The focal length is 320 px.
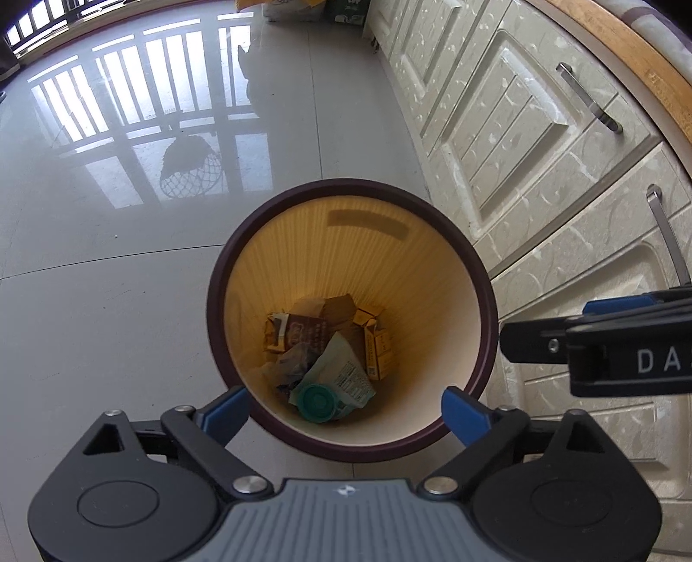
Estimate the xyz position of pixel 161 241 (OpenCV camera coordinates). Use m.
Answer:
(-0.344, -0.139, 0.522)

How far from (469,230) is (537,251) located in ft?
0.528

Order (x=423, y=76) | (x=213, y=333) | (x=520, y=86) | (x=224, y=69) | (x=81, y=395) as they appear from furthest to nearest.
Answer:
(x=224, y=69) > (x=423, y=76) > (x=81, y=395) > (x=520, y=86) > (x=213, y=333)

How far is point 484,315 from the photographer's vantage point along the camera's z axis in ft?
0.917

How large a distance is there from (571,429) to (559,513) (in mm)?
36

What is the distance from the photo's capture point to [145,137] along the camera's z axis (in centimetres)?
59.2

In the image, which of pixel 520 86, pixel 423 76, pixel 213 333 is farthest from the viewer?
pixel 423 76

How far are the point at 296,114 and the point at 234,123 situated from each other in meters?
0.151

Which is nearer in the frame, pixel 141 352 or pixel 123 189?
pixel 141 352

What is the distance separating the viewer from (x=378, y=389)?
0.433 m

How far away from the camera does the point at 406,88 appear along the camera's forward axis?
0.618m

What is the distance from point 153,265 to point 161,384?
21.7 centimetres

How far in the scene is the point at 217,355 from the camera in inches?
9.02

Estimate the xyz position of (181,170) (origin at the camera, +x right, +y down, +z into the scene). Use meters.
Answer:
(-0.352, -0.312, 0.576)

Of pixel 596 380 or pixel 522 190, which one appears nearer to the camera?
pixel 596 380

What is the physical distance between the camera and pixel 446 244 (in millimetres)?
305

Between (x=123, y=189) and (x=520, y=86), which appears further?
(x=123, y=189)

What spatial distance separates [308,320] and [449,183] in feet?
1.133

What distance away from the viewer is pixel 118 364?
0.443 m

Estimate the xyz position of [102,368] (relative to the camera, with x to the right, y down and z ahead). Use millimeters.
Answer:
(-417, 92, 434)

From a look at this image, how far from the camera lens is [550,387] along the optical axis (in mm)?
316

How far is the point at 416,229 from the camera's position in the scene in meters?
0.321

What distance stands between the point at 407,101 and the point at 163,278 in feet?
2.147
